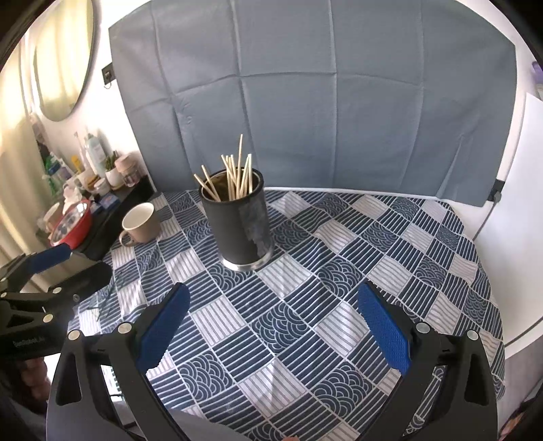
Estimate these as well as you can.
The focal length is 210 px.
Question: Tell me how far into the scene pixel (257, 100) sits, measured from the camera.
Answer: Roughly 16.2 in.

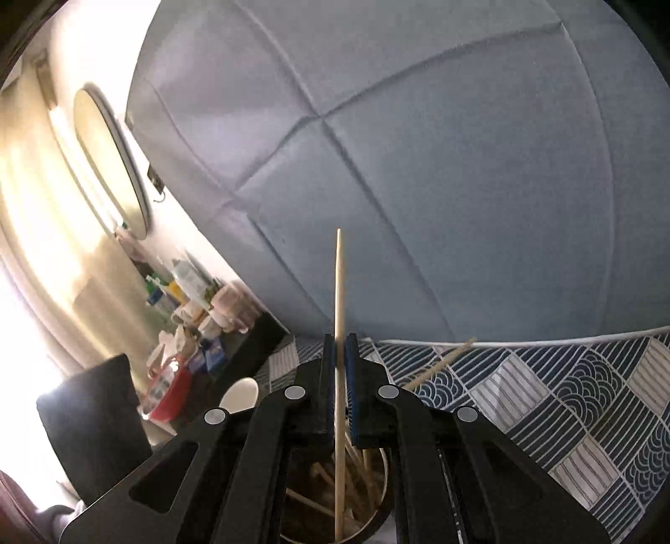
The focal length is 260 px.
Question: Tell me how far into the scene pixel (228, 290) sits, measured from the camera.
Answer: Roughly 21.0 in.

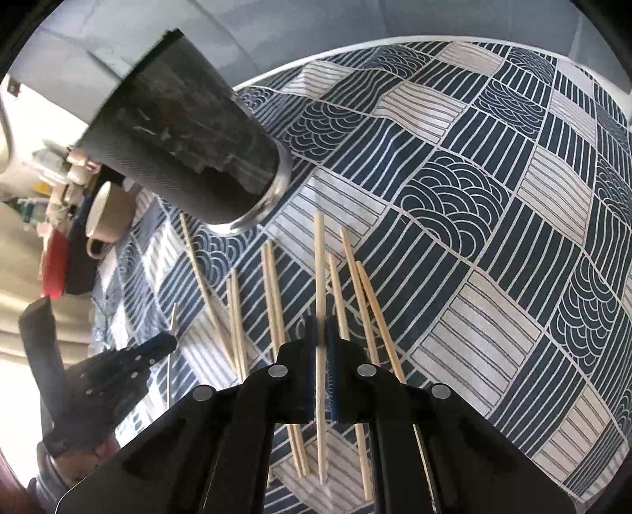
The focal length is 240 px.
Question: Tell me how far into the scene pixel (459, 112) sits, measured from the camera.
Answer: Roughly 6.5 in.

